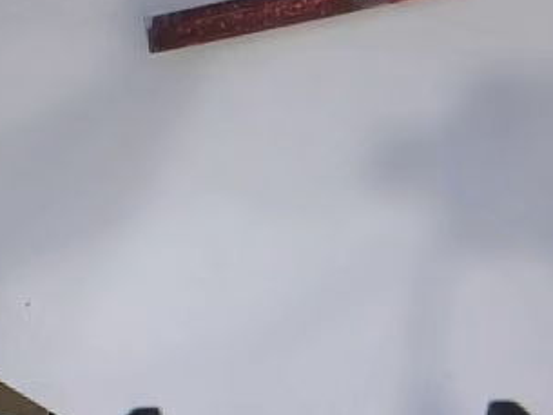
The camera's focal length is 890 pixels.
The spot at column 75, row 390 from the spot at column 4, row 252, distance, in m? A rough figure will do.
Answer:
Approx. 0.07 m
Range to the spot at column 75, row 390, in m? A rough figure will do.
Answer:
Approx. 0.37 m
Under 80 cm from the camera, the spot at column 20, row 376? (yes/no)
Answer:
Yes
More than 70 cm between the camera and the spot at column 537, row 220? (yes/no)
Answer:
No
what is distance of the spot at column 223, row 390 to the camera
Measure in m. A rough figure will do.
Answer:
Approx. 0.35 m
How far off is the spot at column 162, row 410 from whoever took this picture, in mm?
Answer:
Approx. 355 mm
